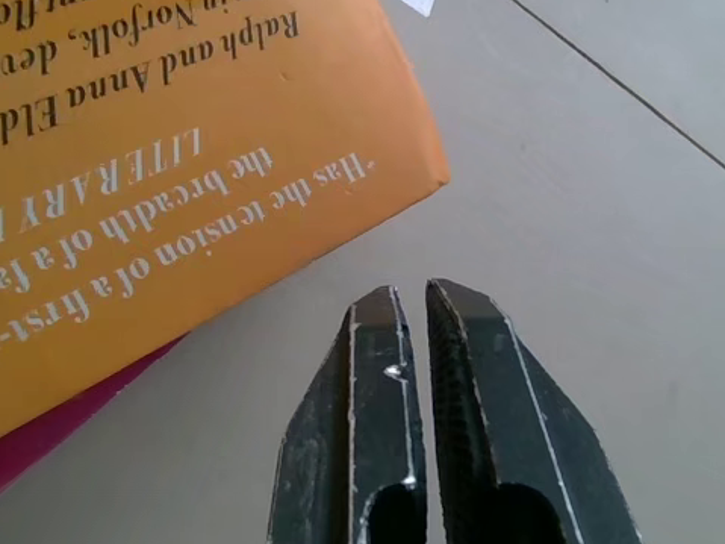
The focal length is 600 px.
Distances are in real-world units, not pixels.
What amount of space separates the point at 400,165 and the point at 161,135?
4.3 centimetres

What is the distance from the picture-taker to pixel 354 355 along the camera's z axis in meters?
0.07

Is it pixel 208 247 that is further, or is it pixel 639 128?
pixel 639 128

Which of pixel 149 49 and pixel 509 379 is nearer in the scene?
pixel 509 379

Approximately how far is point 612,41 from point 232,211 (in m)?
0.19

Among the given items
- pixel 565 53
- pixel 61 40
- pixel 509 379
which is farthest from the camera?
pixel 565 53

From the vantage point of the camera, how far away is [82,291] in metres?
0.09

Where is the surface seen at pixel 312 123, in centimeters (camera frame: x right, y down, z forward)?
(-0.9, -2.7, 10.8)

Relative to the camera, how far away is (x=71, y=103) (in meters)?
0.09

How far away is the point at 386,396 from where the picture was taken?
0.223 feet

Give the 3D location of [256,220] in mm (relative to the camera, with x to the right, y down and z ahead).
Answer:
(-18, -9, 103)

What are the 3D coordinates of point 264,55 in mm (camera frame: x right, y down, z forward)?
(-18, -40, 107)

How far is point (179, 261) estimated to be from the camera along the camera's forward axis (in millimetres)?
99

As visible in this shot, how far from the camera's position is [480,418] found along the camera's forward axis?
0.218ft

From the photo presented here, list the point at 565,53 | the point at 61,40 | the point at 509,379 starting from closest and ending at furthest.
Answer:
the point at 509,379 < the point at 61,40 < the point at 565,53

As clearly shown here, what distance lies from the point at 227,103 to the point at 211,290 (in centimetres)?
3.3

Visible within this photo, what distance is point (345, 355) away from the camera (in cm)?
7.6

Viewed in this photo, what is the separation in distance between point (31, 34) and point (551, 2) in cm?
18.1

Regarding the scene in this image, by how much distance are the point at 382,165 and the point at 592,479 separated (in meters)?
0.07

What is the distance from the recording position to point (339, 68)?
0.11 meters

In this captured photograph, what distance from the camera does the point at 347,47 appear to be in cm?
11.2

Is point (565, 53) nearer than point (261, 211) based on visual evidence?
No

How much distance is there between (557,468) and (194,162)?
2.90 inches
